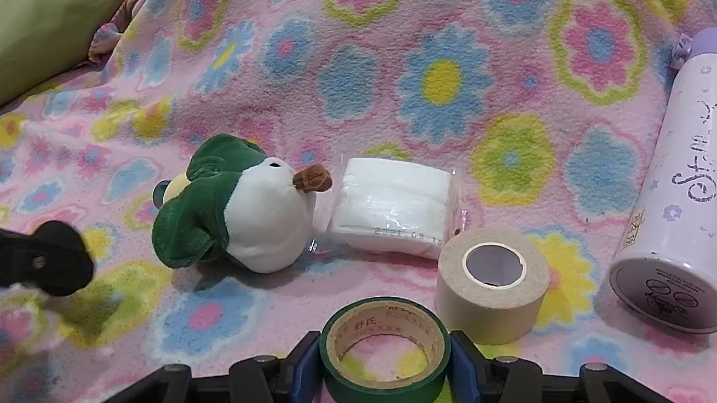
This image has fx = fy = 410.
Would pulling the plush bird to the left bring it closer to the centre of the photo?

no

Suppose a robot must pull the plush bird, not push it, so it lines up with the image centre. Which side of the plush bird should the gripper hold, left or right?

right

If the image is rotated 180 degrees, which side of the lilac bottle at (693, 195) does the green tape roll at (386, 386) end up on: left or right?

right

Suppose someone at the camera is told the lilac bottle at (693, 195) is leftward of the beige tape roll at (490, 288). Were they told the truth?

no

In a vertically flipped version of this photo, is the beige tape roll at (490, 288) on the right or left?

right

